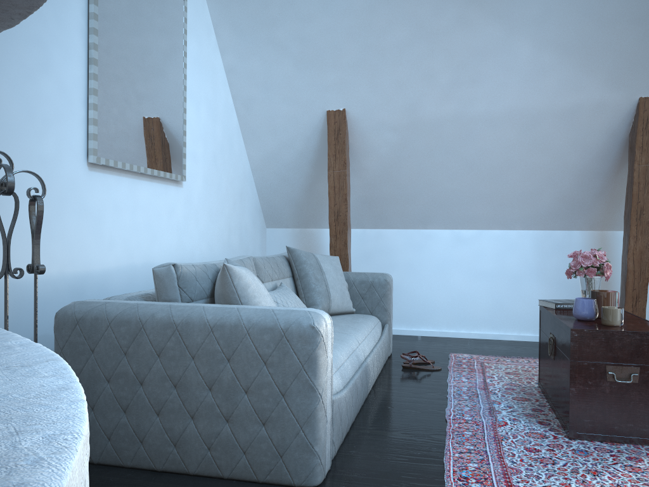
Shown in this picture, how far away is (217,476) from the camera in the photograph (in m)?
2.03

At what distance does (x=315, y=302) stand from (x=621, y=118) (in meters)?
2.55

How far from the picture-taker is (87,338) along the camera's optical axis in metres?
2.14

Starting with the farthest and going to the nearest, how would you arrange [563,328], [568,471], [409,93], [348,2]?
[409,93]
[348,2]
[563,328]
[568,471]

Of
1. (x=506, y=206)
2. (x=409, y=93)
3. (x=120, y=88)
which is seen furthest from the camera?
(x=506, y=206)

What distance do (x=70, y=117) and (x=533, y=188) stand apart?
3456 millimetres

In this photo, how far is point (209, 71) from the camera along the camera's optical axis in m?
4.06

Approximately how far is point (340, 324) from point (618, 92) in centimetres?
253

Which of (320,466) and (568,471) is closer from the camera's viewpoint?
(320,466)

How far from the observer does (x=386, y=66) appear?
13.4ft

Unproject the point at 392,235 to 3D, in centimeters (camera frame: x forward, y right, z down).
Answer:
(508, 62, -7)

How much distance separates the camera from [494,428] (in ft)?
8.50

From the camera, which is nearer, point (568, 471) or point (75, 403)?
point (75, 403)

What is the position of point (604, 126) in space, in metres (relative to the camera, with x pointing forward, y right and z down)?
(4.08, 2.03, -0.85)

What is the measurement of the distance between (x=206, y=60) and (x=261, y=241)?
1772mm

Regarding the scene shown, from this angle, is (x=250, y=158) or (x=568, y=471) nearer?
(x=568, y=471)

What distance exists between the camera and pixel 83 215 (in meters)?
2.70

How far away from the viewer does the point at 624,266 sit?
4153 mm

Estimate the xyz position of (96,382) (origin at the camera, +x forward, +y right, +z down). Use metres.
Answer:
(2.13, -0.86, 0.52)

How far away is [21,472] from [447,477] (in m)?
1.81

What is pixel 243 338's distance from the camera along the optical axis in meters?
2.00

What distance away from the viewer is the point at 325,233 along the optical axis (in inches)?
205

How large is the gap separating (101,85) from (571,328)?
2484 mm
